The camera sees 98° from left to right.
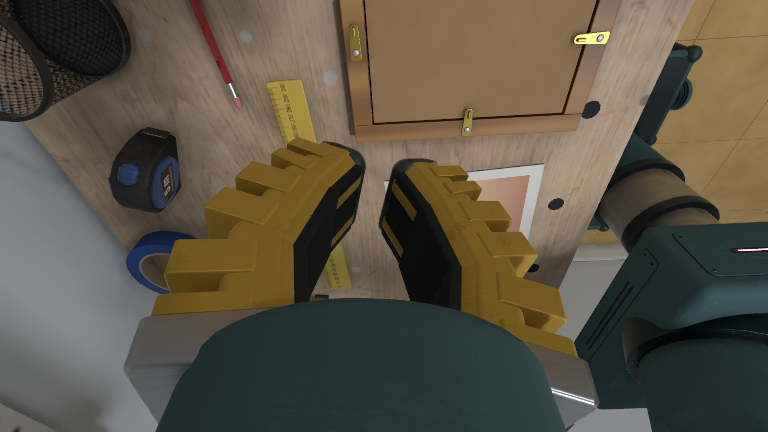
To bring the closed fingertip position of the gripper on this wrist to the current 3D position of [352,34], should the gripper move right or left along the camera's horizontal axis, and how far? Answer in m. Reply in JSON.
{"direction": "left", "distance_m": 0.021}

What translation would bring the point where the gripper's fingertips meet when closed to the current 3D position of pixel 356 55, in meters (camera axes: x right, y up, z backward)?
(-0.019, 0.129, -0.160)

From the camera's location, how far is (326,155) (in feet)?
0.342

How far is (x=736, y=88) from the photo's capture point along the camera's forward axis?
3.957ft

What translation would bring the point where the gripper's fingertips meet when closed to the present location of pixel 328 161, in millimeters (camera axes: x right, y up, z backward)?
(-13, 12, 16)

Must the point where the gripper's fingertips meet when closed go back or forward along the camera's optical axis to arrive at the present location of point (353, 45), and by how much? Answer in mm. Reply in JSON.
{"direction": "forward", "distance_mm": 156}

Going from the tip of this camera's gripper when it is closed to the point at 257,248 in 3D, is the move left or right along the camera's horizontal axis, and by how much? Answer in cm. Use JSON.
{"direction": "left", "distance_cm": 2.3}

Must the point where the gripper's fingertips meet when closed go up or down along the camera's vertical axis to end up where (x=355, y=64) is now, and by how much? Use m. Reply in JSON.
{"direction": "up", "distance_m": 0.125}

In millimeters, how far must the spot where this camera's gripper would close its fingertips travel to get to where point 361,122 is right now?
220

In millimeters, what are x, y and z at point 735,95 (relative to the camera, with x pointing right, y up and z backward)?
(1286, 441, -1223)

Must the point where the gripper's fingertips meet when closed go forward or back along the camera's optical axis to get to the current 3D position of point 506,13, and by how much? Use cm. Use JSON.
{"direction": "forward", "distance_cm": 14.5}

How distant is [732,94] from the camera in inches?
48.05

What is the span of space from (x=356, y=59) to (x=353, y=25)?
0.025 m

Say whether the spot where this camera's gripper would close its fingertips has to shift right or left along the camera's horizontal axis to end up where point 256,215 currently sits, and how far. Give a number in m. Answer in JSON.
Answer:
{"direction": "left", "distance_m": 0.026}

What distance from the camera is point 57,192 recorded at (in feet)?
1.210

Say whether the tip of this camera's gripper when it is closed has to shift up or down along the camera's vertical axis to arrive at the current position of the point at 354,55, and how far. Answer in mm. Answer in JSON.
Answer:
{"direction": "up", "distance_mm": 129}

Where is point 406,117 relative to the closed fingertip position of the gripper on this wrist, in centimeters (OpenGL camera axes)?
(2.6, 9.0, -20.1)

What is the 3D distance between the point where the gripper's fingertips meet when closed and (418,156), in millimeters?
256
